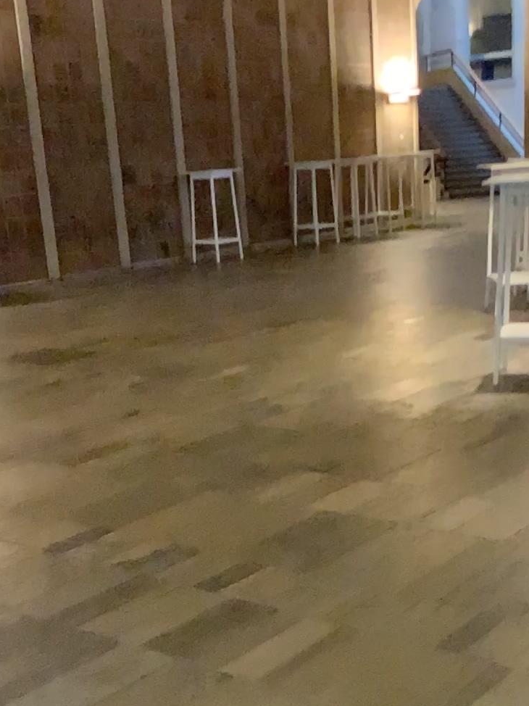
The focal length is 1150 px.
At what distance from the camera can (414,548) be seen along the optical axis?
4.22m

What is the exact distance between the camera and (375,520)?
454cm

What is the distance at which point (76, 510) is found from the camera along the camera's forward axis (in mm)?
4857

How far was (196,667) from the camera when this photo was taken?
11.0 ft
